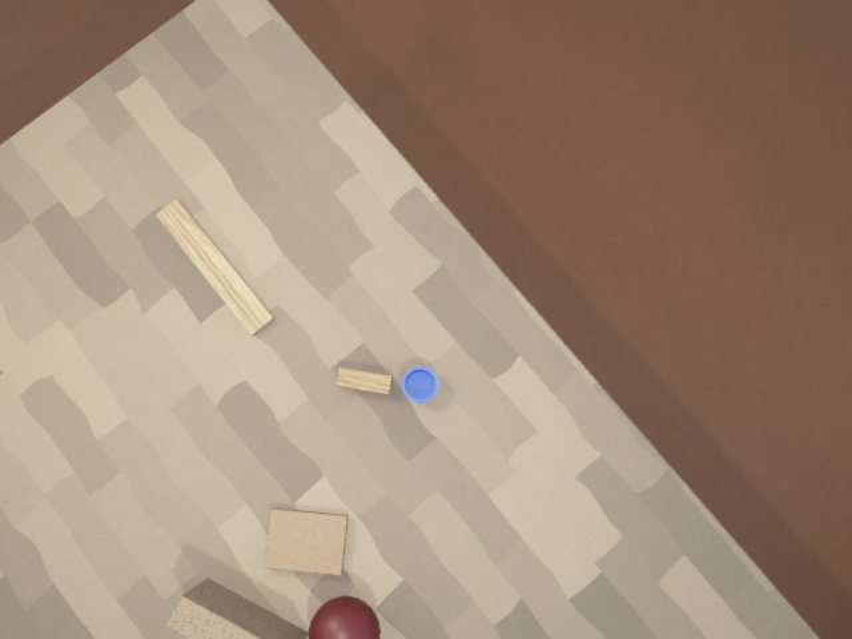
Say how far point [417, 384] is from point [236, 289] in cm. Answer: 21
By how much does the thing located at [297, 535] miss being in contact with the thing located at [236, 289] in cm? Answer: 17
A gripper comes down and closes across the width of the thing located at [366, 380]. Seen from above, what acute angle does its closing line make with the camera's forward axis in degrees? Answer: 9
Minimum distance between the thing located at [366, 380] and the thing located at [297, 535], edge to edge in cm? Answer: 12
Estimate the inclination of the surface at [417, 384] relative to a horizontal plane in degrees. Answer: 1
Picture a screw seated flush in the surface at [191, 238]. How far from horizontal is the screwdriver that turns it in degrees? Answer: 90
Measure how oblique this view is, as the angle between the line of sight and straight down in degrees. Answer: 9
